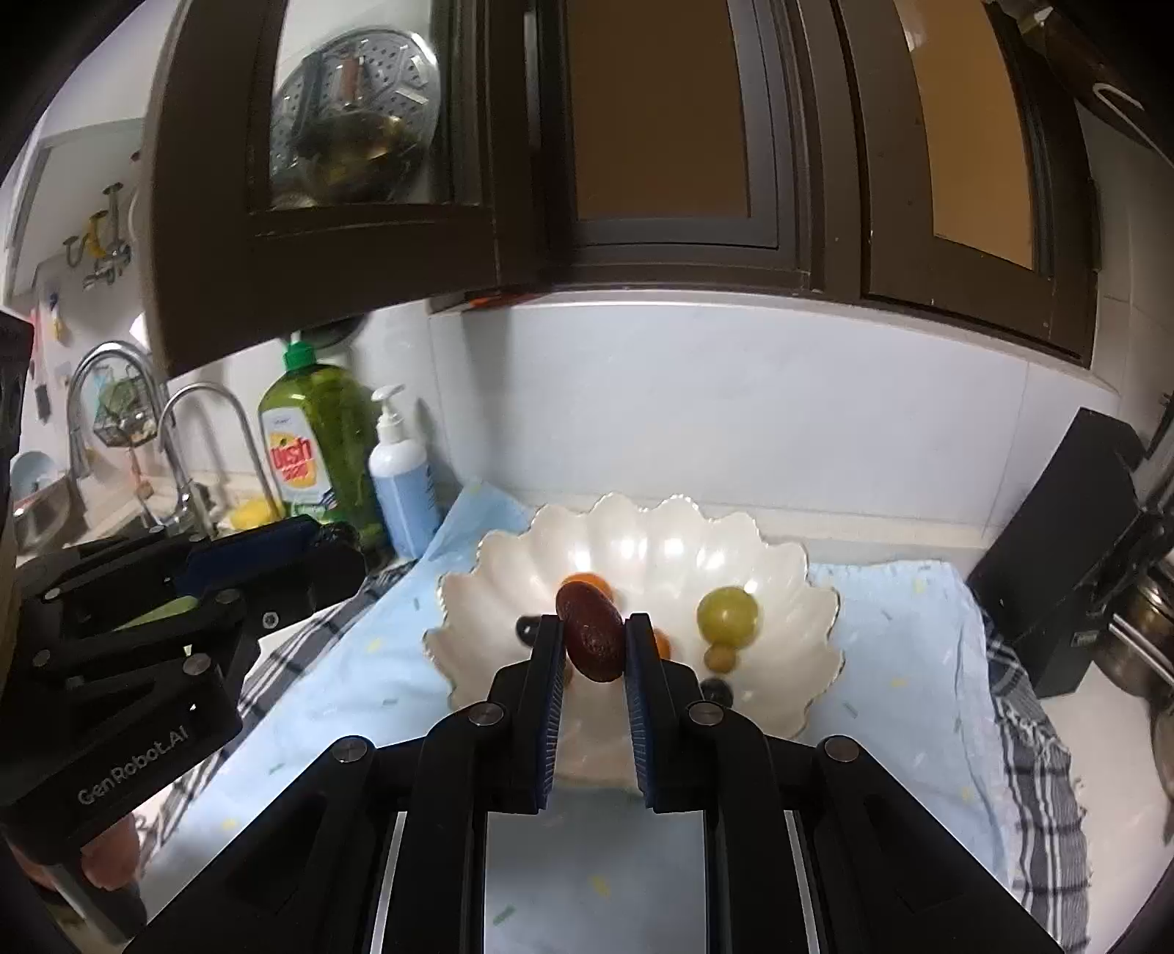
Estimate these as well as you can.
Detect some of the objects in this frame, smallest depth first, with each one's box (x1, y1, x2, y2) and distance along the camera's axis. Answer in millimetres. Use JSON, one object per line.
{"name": "light blue cloth", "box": [142, 484, 1010, 954], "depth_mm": 190}
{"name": "black round fruit", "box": [700, 677, 734, 708], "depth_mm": 269}
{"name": "green grape", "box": [696, 586, 759, 649], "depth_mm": 311}
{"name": "black round fruit", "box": [515, 616, 541, 648], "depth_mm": 336}
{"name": "green dish soap bottle", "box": [258, 341, 386, 553], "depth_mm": 355}
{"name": "white scalloped bowl", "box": [424, 494, 843, 787], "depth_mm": 405}

